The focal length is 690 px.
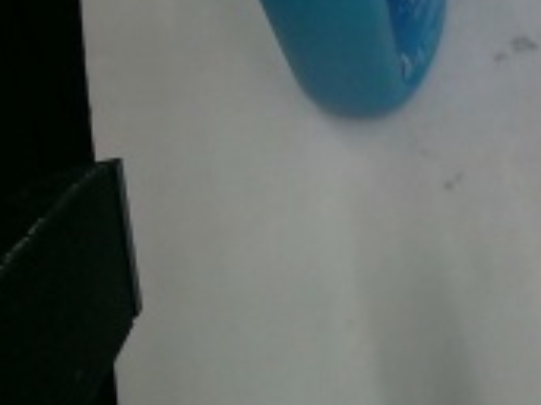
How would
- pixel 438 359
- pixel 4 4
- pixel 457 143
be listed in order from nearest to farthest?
1. pixel 438 359
2. pixel 457 143
3. pixel 4 4

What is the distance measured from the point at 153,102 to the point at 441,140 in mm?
111

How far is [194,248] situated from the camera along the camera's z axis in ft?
0.810

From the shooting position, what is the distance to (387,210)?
233mm

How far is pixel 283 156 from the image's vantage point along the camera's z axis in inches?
9.82

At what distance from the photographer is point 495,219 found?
8.72 inches

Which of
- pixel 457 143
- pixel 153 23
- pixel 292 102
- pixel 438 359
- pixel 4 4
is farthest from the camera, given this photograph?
pixel 4 4

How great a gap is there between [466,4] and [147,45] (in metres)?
0.127

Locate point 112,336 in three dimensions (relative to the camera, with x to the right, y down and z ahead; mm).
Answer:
(-20, 17, 96)

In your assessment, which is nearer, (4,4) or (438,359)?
(438,359)

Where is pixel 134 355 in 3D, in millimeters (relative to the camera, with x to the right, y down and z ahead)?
(-43, 50, 240)

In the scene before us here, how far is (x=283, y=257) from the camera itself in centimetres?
23.7

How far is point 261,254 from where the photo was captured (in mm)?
239

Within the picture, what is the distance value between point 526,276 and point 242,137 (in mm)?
112

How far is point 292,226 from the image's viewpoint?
24.0cm

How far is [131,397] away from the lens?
235 millimetres

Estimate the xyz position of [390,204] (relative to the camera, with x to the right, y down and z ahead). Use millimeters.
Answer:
(41, 1, 233)

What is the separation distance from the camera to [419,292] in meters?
0.220

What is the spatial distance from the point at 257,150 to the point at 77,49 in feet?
0.474

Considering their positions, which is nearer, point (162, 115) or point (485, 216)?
point (485, 216)

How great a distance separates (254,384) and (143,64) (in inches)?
5.17

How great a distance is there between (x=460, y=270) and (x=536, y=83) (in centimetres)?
7.3

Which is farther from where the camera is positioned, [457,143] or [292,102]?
[292,102]
